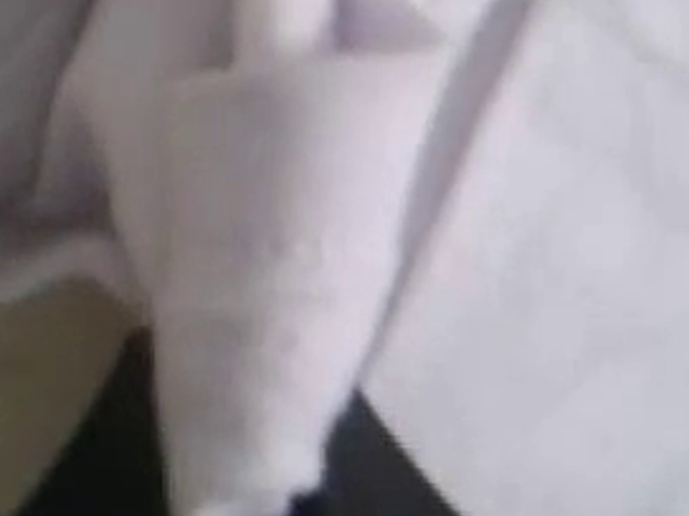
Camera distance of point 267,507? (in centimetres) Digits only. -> 8.9
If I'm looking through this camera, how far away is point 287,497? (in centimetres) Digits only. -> 8.9
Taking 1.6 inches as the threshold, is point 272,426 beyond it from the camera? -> Yes.
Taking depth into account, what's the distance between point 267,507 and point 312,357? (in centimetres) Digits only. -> 1.9
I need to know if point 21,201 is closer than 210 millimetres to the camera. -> Yes.
